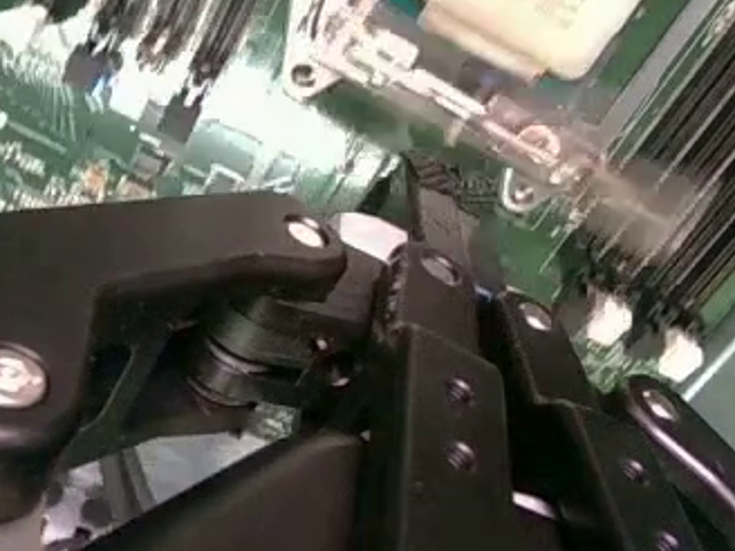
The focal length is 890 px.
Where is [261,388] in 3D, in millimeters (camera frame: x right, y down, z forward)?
(-13, 14, 109)

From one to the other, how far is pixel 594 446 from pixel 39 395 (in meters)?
0.057

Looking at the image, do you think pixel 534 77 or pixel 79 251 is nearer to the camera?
pixel 79 251

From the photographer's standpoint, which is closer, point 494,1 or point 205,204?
point 205,204

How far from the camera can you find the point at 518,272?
213 millimetres

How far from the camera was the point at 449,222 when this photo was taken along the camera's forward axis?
14.5cm

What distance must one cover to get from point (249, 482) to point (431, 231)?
0.227ft

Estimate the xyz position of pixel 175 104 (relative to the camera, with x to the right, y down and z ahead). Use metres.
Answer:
(-0.037, -0.034, 0.174)

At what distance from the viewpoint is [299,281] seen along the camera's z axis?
0.351 ft

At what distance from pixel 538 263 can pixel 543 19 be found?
61 millimetres

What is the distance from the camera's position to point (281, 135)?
197 millimetres

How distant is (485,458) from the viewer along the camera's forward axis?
0.085m

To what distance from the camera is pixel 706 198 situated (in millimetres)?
201

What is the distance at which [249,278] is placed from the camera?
0.101 metres

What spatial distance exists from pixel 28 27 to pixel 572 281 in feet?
0.407

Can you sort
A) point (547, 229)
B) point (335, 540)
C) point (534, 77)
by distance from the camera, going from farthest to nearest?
1. point (547, 229)
2. point (534, 77)
3. point (335, 540)

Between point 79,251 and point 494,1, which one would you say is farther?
point 494,1

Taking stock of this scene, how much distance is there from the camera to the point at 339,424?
0.101m

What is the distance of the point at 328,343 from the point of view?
113 millimetres

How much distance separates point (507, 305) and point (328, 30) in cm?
8.0

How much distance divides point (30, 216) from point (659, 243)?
0.155m

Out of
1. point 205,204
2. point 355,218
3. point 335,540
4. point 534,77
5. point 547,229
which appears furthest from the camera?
point 547,229

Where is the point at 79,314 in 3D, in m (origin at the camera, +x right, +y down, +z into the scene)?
(-0.026, 0.003, 0.079)
